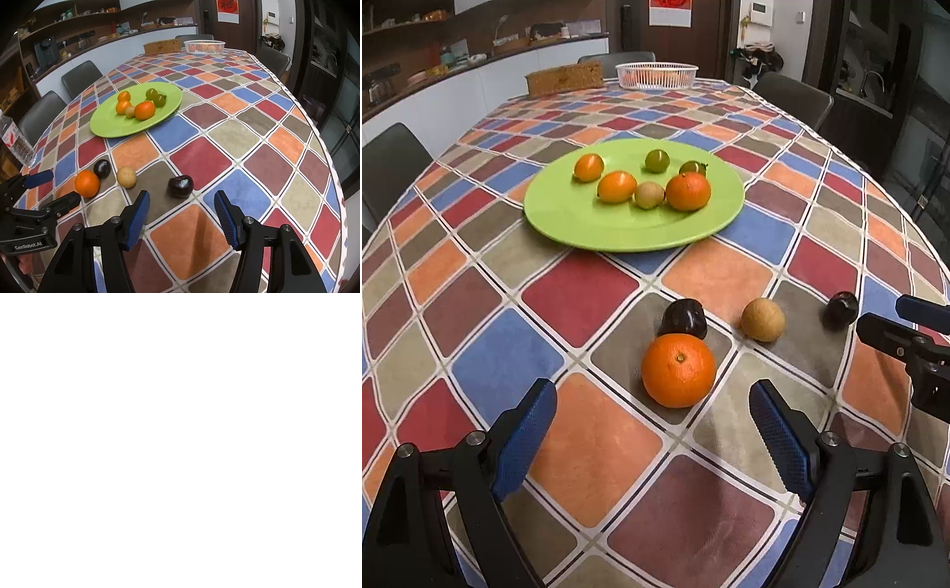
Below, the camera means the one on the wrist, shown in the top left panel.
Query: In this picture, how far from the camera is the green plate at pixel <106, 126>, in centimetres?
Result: about 25.1 cm
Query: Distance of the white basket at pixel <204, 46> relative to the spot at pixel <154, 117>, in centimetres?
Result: about 65.8 cm
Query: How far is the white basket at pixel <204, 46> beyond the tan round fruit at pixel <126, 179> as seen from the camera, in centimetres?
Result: about 43.1 cm
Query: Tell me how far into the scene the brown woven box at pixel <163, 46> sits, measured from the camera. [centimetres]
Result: about 72.2 cm
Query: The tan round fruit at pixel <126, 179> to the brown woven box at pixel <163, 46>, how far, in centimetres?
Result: about 94.8 cm
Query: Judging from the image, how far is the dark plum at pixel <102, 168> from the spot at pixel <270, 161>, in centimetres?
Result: about 24.7 cm
